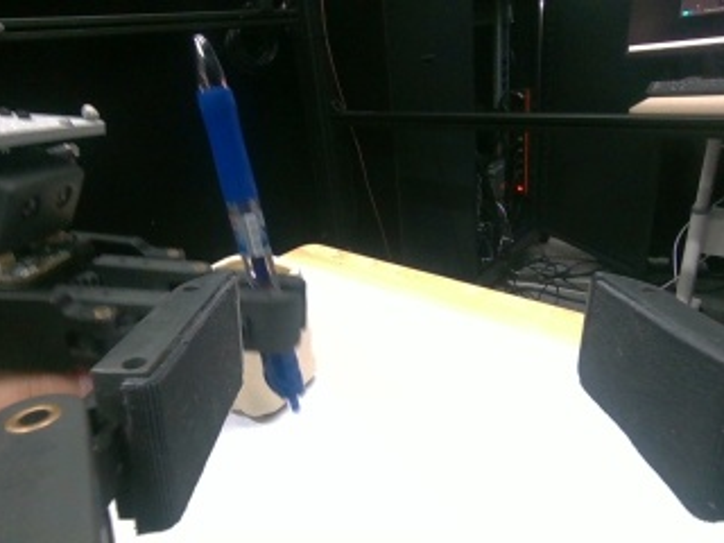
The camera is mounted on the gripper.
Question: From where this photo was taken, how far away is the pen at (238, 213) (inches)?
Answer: 6.8 inches

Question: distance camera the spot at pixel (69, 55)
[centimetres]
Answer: 90.9 centimetres

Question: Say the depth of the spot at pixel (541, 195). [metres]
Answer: 2.171 metres

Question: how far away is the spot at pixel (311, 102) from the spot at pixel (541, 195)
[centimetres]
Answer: 128.4 centimetres

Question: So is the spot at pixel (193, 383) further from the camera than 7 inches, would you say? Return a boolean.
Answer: false

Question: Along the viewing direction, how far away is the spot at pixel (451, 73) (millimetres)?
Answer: 1513 millimetres

